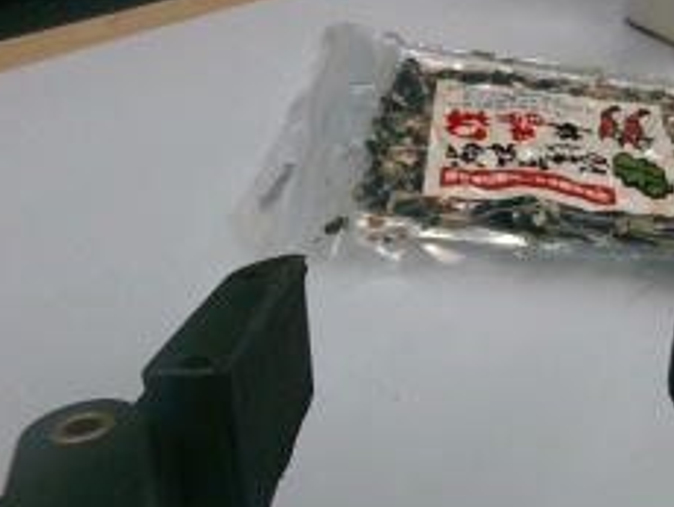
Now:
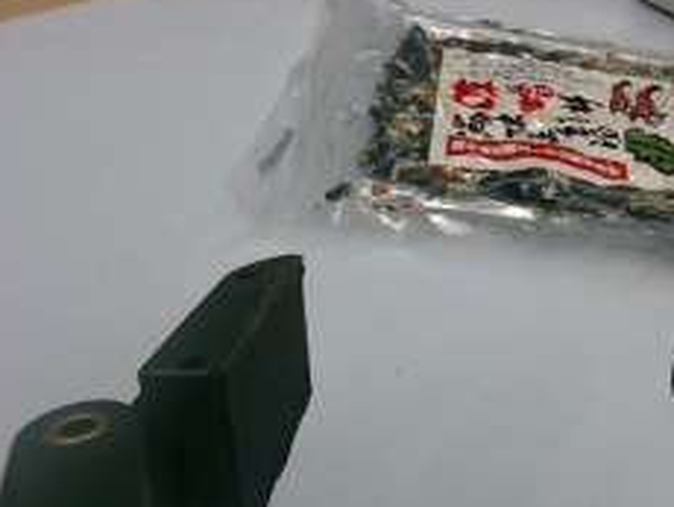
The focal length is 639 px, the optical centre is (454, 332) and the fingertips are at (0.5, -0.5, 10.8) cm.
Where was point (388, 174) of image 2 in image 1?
[384, 206]
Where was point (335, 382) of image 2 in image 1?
[334, 408]
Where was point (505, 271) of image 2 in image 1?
[498, 296]
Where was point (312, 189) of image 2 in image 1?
[311, 222]
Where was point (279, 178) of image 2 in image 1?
[279, 212]
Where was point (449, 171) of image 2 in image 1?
[443, 201]
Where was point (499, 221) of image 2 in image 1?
[491, 248]
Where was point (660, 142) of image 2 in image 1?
[648, 166]
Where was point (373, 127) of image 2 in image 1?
[369, 160]
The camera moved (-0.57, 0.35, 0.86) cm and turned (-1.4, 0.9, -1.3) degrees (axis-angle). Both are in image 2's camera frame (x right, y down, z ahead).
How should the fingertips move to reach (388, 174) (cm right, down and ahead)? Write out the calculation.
In image 1: (384, 206)
Lens distortion: small
With the camera's turn undone = (384, 206) rotated by (1.4, -0.9, 1.3) degrees = (377, 188)
Disparity in y = 188 - 174 = 14 px
Pixels from centre = 188 - 332 = -144 px
Depth = (focal length * move down - pixels from centre * move ahead) / disparity = (639 * 0.35 - (-144) * 0.86) / 14 = (223.65 - (-123.84)) / 14 = 347.49 / 14 = 24.8 cm
Right of the camera = (x - centre x) * depth / focal length = (388 - 454) * 24.8 / 639 = -2.6 cm
Down from the camera = (y - centre y) * depth / focal length = (174 - 332) * 24.8 / 639 = -6.1 cm
From the fingertips = (right, down, depth) - fingertips = (-2.6, -6.1, 24.8) - (0.5, -0.5, 10.8) = (-3.1, -5.6, 14.0) cm
If I closed now, would that point be between the fingertips? no
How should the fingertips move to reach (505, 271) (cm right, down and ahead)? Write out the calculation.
In image 1: (498, 296)
Lens distortion: small
With the camera's turn undone = (498, 296) rotated by (1.4, -0.9, 1.3) degrees = (489, 281)
Disparity in x = 489 - 505 = -16 px
Pixels from centre = 489 - 454 = 35 px
Depth = (focal length * move right - pixels from centre * move ahead) / disparity = (639 * (-0.57) - 35 * 0.86) / (-16) = (-364.23 - 30.1) / (-16) = -394.33 / (-16) = 24.6 cm
Right of the camera = (x - centre x) * depth / focal length = (505 - 454) * 24.6 / 639 = 2.0 cm
Down from the camera = (y - centre y) * depth / focal length = (271 - 332) * 24.6 / 639 = -2.3 cm
From the fingertips = (right, down, depth) - fingertips = (2.0, -2.3, 24.6) - (0.5, -0.5, 10.8) = (1.5, -1.8, 13.8) cm
If I closed now, would that point be between the fingertips? no
